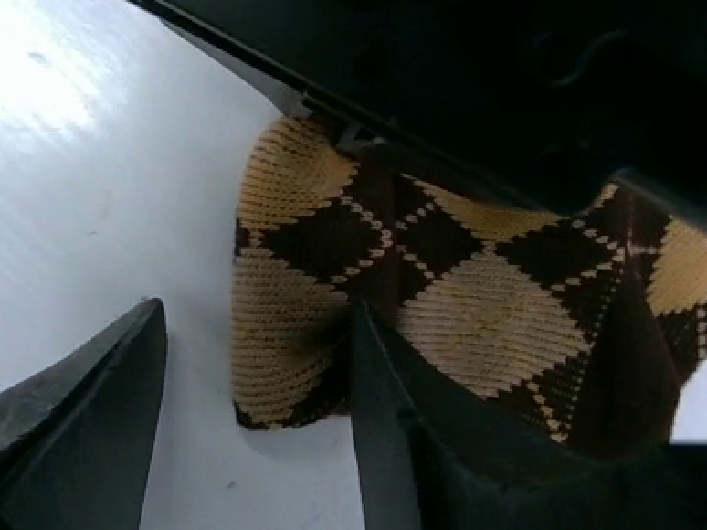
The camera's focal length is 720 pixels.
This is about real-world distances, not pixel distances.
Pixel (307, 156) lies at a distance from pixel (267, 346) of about 4 centimeters.
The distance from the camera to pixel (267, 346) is 15 centimeters.
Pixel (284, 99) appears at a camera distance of 10 centimeters.
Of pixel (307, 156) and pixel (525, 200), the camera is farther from pixel (307, 156).
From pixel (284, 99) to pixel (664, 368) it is 13 centimeters.
